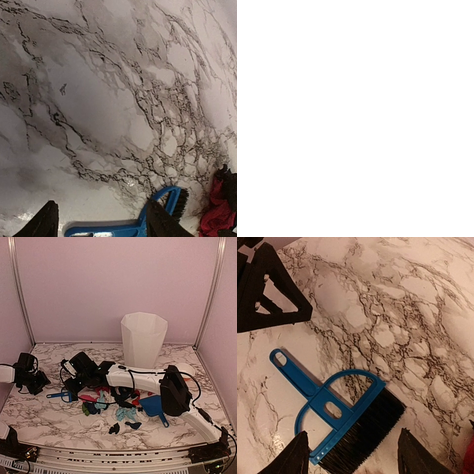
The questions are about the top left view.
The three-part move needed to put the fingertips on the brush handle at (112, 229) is 1.0 centimeters to the right, 5.9 centimeters down and 1.6 centimeters forward.
